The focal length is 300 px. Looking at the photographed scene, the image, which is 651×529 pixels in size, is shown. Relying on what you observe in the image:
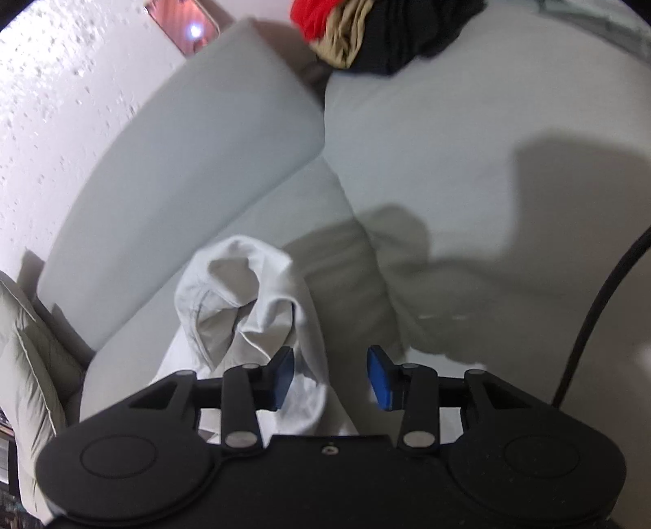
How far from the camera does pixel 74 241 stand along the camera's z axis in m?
0.45

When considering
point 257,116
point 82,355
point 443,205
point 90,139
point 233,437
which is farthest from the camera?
point 82,355

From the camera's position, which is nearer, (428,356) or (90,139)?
(428,356)

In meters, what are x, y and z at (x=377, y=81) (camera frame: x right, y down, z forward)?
(0.040, -0.172, 0.212)

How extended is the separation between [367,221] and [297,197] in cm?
10.8

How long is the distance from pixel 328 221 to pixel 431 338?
0.467 feet

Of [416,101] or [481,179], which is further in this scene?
[416,101]

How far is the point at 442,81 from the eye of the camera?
0.15 meters

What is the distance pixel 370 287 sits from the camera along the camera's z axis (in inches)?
7.81

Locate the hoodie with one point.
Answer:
[252, 301]

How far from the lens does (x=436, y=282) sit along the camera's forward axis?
15.1 centimetres

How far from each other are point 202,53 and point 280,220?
286 mm

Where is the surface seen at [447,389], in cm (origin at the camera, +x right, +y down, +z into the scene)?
(3.6, 3.2, 8.2)

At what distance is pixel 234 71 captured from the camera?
1.036 ft

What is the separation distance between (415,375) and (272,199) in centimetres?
28.7

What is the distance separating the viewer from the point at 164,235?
442 mm

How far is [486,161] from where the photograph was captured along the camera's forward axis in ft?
0.40

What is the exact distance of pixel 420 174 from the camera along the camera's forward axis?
164 mm
